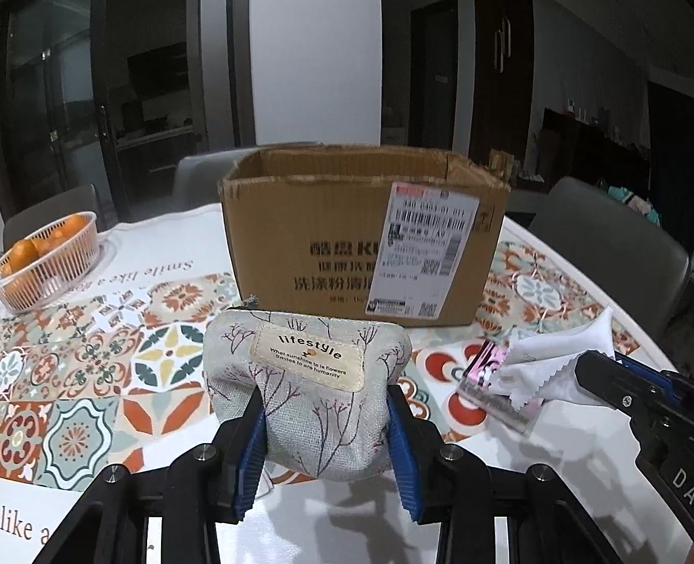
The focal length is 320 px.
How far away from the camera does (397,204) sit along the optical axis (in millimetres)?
235

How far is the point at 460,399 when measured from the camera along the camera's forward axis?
0.241m

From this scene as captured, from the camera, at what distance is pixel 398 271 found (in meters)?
0.271

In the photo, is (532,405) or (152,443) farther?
(532,405)

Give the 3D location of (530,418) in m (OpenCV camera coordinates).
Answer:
(0.157, 0.109, 0.216)

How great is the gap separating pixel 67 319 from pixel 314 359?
1.357ft

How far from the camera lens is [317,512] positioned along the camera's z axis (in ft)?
0.529

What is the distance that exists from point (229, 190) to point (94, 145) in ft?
10.960

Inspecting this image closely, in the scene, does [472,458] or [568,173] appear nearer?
[472,458]

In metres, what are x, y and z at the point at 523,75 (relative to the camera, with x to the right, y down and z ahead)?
(1.565, -1.853, 2.023)

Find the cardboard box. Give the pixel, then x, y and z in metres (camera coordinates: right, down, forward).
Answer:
[362,236], at (0.012, -0.036, 0.250)

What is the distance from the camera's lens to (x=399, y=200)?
23.3cm

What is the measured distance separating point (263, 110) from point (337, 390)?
1428mm

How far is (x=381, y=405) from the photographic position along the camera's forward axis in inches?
4.05

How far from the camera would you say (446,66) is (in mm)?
2373

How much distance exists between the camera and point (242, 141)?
1283mm

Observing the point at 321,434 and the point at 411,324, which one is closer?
the point at 321,434

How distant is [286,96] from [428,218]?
1.291m
